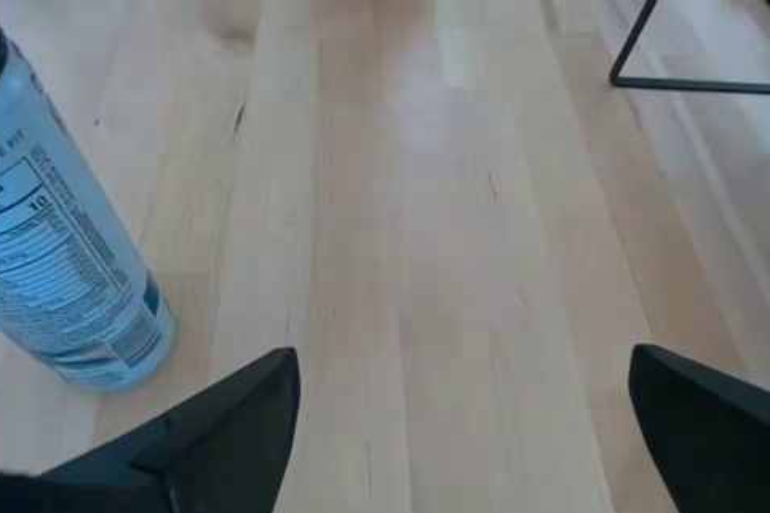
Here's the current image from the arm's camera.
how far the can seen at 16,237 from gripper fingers Looks like 0.135 meters.
